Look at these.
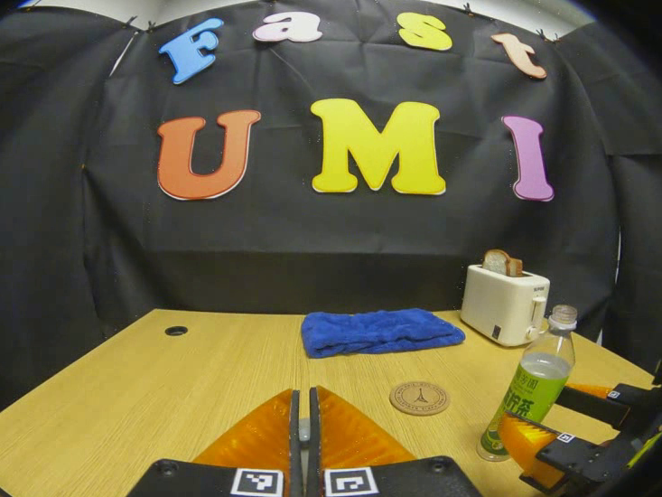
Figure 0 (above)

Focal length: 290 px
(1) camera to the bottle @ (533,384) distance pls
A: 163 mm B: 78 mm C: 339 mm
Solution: A
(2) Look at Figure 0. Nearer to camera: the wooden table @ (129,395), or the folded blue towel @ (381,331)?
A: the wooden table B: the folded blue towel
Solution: A
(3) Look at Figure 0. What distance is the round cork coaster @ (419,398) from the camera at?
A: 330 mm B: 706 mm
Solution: A
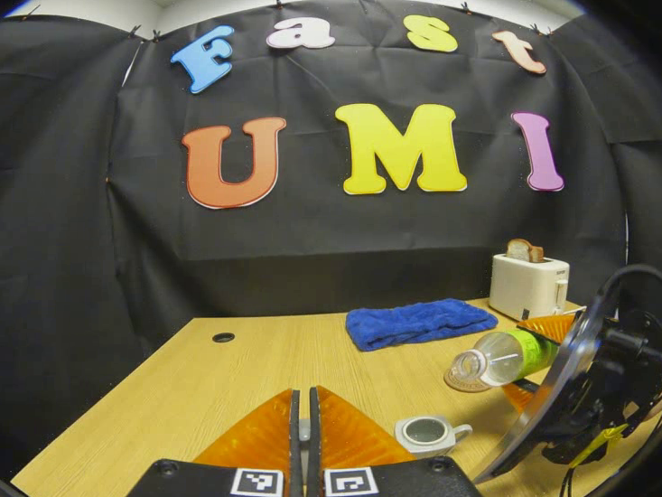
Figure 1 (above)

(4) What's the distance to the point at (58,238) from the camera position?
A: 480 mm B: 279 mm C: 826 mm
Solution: A
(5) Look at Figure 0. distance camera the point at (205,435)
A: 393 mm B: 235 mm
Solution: B
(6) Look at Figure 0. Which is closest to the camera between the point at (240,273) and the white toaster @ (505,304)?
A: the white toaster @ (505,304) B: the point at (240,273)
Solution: A
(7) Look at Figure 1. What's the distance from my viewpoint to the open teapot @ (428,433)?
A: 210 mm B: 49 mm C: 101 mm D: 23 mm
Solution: A
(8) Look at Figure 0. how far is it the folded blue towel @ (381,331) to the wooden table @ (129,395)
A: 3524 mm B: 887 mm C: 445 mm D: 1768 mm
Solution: C
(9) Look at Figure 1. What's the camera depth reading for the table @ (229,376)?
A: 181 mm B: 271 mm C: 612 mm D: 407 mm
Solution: D
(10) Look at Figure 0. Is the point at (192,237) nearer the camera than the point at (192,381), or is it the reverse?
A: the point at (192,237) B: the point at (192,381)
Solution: B
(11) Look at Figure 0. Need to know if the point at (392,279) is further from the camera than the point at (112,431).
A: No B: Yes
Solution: B
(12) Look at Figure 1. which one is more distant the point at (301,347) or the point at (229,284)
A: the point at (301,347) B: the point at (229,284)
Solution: B
